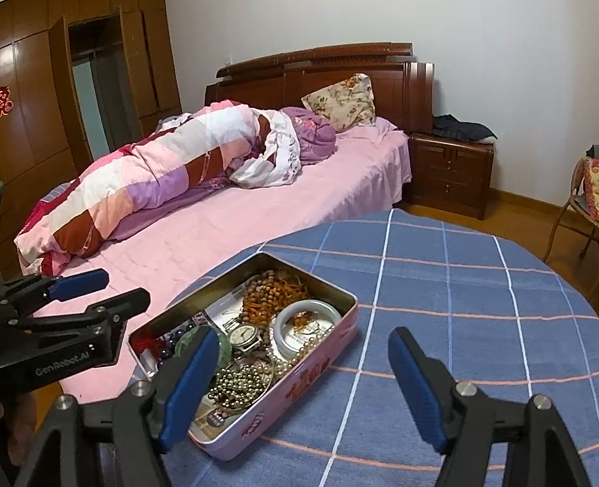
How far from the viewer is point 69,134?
185.3 centimetres

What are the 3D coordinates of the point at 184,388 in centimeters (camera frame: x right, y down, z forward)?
(-3.6, 4.5, 7.7)

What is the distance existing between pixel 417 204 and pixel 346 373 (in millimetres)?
1705

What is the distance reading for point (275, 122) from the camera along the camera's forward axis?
123.4 cm

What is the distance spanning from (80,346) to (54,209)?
3.445 ft

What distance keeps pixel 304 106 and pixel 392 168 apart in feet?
3.033

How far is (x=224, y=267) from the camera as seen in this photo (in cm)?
41.8

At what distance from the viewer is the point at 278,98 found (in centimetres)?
206.2

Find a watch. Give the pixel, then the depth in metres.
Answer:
[245, 335], 0.278 metres

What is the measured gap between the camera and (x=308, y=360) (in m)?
0.225

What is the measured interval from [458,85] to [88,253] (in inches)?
87.95

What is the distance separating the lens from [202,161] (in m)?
0.985

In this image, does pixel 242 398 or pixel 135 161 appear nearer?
pixel 242 398

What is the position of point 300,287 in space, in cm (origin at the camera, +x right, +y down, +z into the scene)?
(0.1, 5.0, 33.0)

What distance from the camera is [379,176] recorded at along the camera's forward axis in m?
1.236

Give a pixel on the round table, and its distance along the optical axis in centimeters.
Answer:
[473,312], 28.9 centimeters

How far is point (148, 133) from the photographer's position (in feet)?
8.541

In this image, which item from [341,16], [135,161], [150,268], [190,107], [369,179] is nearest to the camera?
[150,268]

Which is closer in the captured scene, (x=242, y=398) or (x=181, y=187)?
(x=242, y=398)
